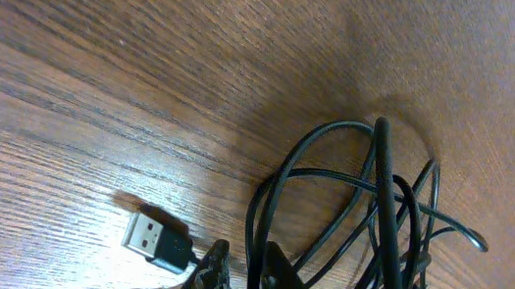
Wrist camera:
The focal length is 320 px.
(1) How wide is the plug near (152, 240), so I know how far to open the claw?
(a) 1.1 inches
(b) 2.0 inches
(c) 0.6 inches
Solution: (c)
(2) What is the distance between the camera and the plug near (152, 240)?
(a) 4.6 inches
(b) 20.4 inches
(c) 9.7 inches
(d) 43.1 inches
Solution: (a)
